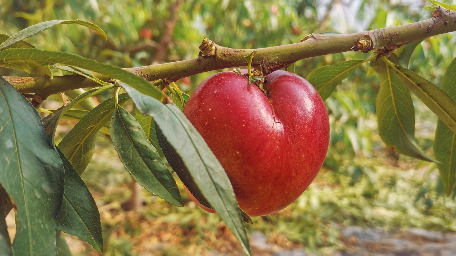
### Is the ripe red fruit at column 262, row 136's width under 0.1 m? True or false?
True

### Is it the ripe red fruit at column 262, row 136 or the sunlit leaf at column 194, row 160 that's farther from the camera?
The ripe red fruit

